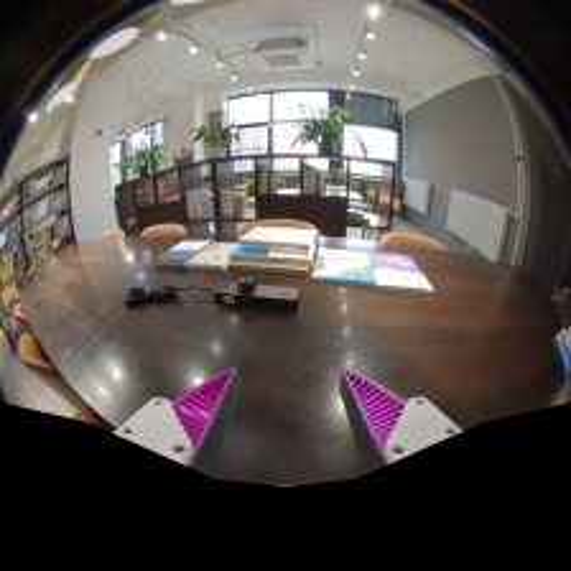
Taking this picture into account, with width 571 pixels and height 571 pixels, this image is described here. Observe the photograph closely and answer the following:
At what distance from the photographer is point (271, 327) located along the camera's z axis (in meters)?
0.48

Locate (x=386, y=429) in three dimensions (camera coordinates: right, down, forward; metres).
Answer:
(0.045, 0.065, 0.076)

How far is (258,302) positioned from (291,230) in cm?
37.1

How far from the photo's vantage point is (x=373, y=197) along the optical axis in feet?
12.86

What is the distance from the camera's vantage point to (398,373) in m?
0.35

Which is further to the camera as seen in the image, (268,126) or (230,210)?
(268,126)

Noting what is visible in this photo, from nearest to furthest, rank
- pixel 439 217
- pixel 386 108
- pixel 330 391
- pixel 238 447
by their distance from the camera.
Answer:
pixel 238 447
pixel 330 391
pixel 439 217
pixel 386 108

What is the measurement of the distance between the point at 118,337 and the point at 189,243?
58.7 cm

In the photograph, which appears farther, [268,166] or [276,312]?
[268,166]

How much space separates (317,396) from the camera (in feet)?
1.07

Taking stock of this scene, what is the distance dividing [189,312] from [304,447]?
41.5 cm

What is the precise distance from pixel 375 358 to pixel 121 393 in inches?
19.48

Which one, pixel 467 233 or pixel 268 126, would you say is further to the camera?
pixel 268 126

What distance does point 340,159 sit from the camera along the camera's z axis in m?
1.60

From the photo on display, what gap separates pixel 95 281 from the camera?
673 mm

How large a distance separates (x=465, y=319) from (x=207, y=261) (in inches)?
33.42

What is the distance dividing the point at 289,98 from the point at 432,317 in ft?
21.64

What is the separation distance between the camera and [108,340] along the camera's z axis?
1.327 feet

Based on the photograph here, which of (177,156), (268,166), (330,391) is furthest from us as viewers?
(177,156)

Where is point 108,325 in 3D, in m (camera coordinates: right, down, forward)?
(-0.485, 0.110, 0.454)

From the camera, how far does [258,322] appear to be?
0.49 meters

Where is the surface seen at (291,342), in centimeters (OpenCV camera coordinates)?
(1.2, 11.6, 43.6)

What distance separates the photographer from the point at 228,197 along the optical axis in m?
1.91
